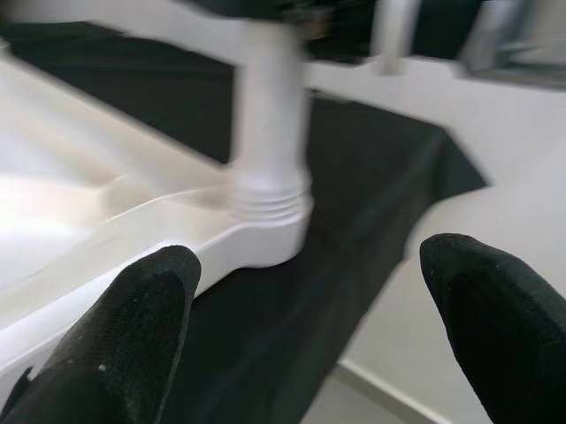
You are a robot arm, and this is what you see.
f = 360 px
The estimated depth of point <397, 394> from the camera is 821 mm.
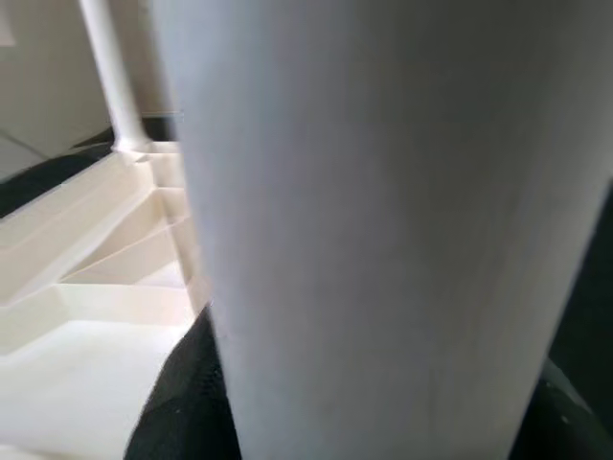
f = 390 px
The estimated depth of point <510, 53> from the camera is 43 mm.
